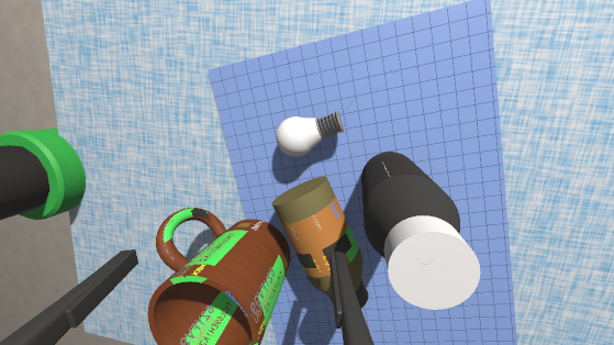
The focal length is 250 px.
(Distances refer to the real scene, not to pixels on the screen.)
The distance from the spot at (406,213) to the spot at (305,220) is 0.08 m.
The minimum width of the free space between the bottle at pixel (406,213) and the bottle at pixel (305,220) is 0.02 m.
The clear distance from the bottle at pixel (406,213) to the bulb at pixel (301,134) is 0.03 m.
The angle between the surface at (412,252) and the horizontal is 0 deg.
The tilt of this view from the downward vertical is 18 deg.
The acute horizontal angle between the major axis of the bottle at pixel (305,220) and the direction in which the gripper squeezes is 64 deg.
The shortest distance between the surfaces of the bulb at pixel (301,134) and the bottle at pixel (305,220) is 0.02 m.
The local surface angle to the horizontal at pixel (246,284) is 89 deg.
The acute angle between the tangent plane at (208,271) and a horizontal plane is 90 deg.
